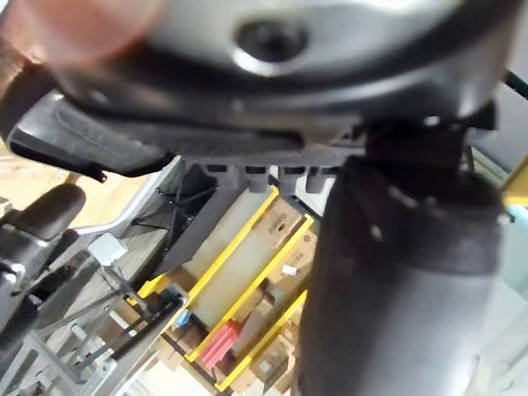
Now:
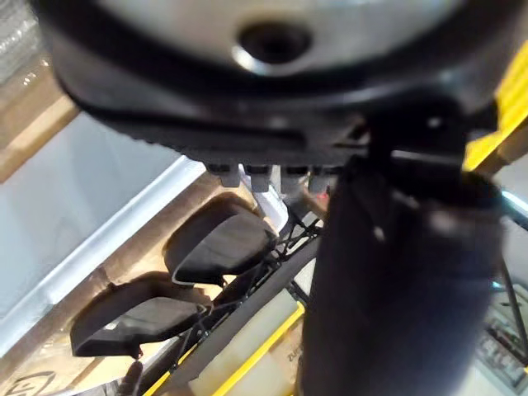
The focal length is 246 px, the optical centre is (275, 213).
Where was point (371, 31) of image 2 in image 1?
moved
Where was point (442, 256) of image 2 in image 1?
on the gripper
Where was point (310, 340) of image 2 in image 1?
on the gripper
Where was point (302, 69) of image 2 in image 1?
moved
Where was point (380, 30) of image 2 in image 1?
moved
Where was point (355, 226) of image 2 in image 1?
on the gripper
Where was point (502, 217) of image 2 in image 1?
on the gripper
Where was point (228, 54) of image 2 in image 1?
moved
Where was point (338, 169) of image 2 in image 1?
on the gripper
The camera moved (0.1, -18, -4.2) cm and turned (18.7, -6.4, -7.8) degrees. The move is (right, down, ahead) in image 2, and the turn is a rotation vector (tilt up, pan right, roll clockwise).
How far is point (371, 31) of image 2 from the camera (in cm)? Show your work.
In image 1: it moved, so can't triangulate
Depth by eye ≈ 3.8 cm
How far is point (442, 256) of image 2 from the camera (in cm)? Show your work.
In image 1: it moves with the camera, so can't triangulate
Depth by eye ≈ 4.2 cm
